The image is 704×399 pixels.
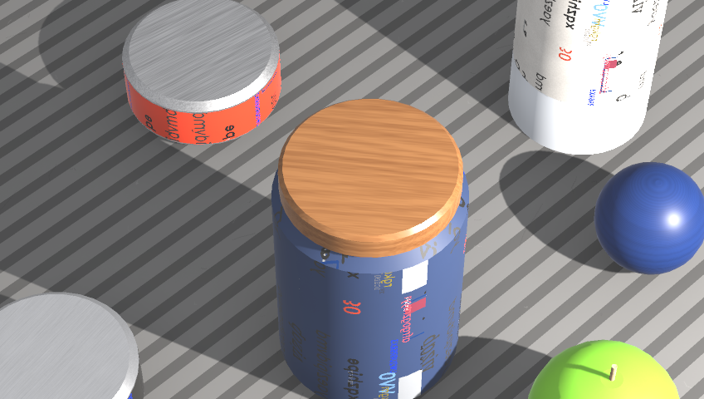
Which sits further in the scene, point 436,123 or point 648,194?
point 648,194

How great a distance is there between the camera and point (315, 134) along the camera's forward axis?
801 millimetres

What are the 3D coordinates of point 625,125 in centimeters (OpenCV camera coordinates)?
(14.6, -4.0, 96.2)

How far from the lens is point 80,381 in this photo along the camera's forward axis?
33.09 inches

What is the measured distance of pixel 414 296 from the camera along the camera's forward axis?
80.0 centimetres

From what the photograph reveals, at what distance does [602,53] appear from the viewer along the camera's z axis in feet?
2.979

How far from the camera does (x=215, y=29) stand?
0.980 metres

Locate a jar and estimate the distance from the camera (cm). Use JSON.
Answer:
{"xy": [369, 249], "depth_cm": 77.1}

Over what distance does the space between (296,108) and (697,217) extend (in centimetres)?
23.3

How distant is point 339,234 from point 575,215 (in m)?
0.215

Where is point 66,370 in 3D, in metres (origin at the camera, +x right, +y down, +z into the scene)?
(-0.134, 0.080, 0.844)

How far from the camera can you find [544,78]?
3.070 ft

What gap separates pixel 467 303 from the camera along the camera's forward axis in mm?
910

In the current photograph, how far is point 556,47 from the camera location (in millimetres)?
913

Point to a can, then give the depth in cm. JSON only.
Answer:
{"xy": [202, 71], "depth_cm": 96.1}

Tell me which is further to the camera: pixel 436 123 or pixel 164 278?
pixel 164 278

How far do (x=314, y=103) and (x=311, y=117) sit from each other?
187 mm

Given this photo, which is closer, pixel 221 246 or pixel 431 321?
pixel 431 321

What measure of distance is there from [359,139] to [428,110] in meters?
0.196
